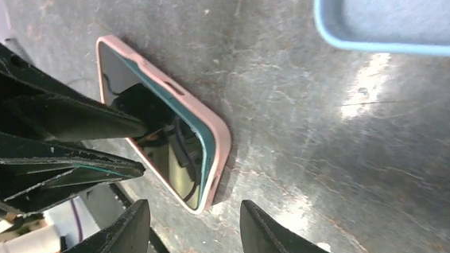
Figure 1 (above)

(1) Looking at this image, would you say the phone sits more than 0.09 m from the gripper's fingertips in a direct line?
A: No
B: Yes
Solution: A
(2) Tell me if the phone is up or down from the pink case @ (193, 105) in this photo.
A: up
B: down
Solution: B
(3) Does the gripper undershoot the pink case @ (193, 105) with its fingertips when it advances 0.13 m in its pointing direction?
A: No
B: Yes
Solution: A
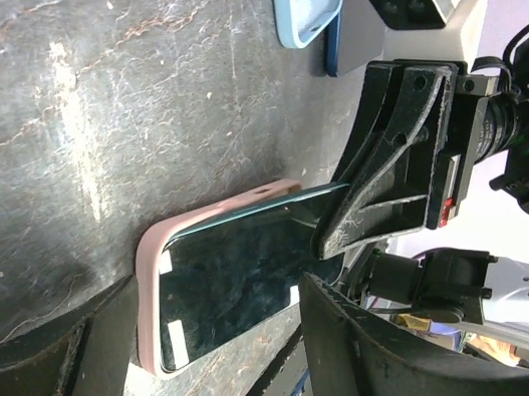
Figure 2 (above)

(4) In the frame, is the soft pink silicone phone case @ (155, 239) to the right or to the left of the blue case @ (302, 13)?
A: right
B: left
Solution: B
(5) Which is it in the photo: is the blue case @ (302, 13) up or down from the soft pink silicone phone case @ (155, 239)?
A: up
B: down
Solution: A
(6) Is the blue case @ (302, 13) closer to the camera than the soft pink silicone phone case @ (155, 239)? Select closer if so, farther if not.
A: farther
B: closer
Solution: A
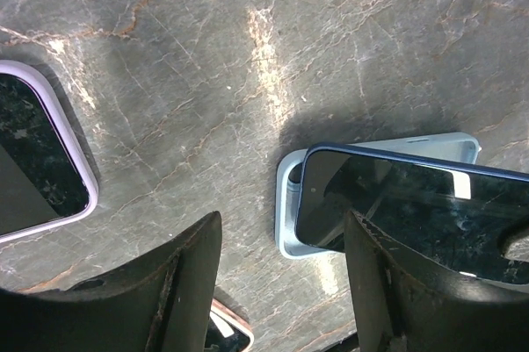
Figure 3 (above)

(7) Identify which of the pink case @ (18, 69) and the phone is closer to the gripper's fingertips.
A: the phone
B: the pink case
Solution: A
